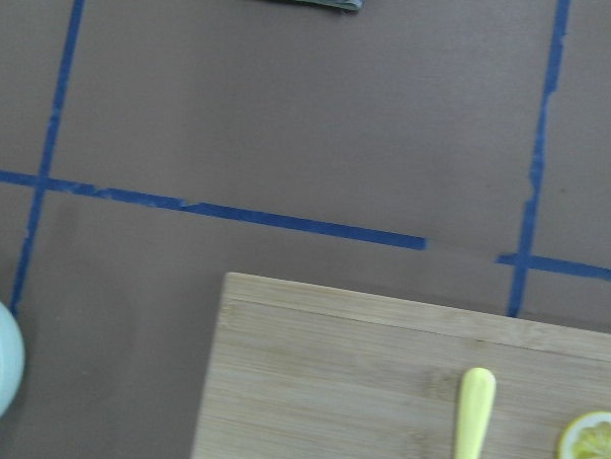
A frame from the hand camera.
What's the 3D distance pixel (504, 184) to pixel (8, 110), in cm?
approximately 42 centimeters
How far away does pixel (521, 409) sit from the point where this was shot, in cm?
approximately 33 centimeters
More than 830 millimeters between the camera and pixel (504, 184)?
nope
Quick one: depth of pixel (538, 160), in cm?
approximately 36 centimeters
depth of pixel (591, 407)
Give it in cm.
approximately 32 centimeters
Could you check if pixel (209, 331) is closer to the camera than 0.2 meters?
nope
